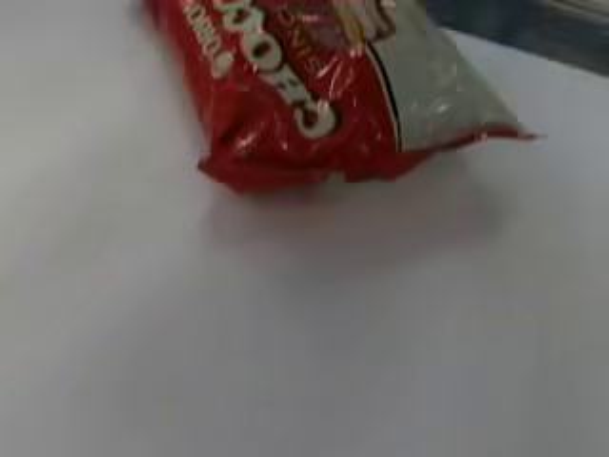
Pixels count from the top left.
depth of point (505, 147) relative to point (223, 200), how much more
Answer in a sentence.
=> Along the optical axis, point (505, 147) is offset behind point (223, 200) by 47 mm.
What's the range from the camera to point (267, 208)? Answer in a sentence.
=> From the viewpoint of this photo, point (267, 208) is 303 mm away.
is the camera less than 100 mm away from point (381, 124)
=> no
At what distance from the camera does point (181, 99) appear? Answer in a sentence.
=> Point (181, 99) has a depth from the camera of 338 mm.
